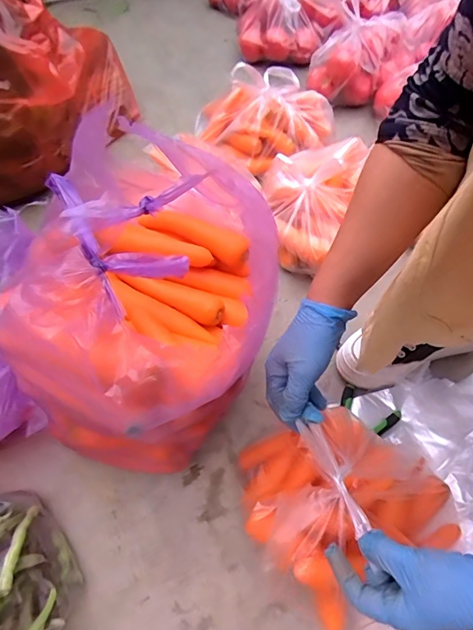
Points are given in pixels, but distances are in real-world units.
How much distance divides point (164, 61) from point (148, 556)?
1018 mm

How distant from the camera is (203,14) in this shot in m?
1.07

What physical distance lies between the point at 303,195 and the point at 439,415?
394mm

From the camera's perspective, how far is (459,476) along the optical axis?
51.5 centimetres

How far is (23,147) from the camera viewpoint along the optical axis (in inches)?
27.09

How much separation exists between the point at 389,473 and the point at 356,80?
2.573 ft

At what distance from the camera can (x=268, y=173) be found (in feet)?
2.41

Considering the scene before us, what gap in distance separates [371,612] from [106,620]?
0.32 meters

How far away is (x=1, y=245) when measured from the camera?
54.8 cm

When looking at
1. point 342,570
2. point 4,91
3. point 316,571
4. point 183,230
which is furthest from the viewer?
point 4,91

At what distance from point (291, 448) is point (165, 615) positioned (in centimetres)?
24.1

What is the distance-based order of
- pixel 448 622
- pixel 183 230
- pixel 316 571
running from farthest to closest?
pixel 183 230
pixel 316 571
pixel 448 622

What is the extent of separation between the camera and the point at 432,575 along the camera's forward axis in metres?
0.30

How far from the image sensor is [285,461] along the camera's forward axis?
492 millimetres

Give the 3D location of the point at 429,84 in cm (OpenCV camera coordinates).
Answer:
(15.5, -18.3, 33.1)

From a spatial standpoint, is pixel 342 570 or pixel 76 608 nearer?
pixel 342 570

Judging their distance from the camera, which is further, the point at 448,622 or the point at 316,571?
the point at 316,571

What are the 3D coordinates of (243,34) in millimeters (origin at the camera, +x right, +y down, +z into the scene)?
(20, -615, 940)

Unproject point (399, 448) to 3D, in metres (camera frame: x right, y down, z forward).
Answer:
(0.194, 0.159, 0.482)

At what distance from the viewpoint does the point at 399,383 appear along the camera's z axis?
1.970 feet

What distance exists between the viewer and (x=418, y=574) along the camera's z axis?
30.4 centimetres

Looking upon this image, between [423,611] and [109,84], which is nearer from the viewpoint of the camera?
[423,611]

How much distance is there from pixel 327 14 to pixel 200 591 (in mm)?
1108
